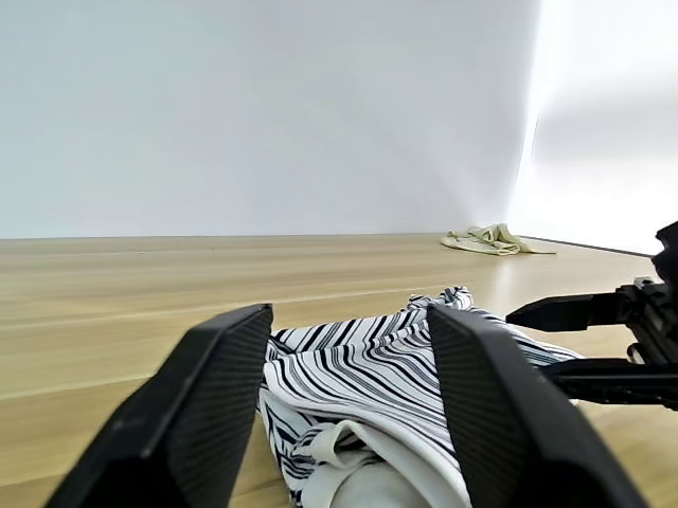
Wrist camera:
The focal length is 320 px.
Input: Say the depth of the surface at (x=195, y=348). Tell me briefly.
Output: Somewhere near 67 mm.
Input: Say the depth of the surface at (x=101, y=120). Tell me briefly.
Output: Somewhere near 527 mm.
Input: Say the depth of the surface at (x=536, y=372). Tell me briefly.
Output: Somewhere near 62 mm.
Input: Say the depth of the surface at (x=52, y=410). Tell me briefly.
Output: Somewhere near 197 mm.
